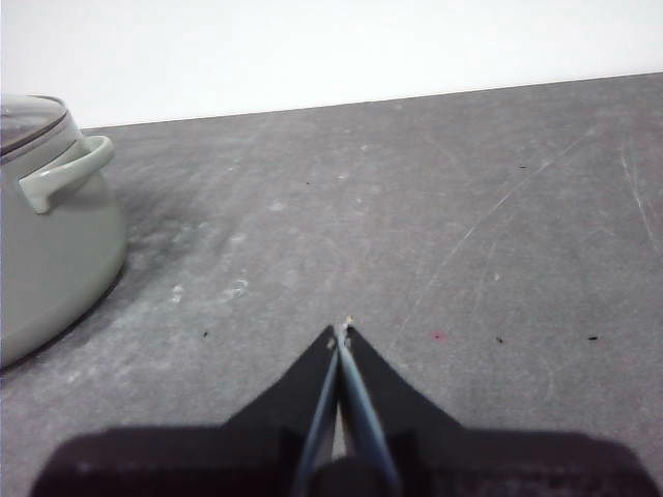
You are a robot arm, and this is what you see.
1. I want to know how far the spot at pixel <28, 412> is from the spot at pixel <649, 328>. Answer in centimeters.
37.6cm.
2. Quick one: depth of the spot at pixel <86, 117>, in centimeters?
82.2cm.
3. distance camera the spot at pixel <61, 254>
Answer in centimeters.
31.4cm.
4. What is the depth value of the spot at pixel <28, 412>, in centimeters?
28.6cm.
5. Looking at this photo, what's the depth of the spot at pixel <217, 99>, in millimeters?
777mm.
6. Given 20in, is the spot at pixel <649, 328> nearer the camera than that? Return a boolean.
True
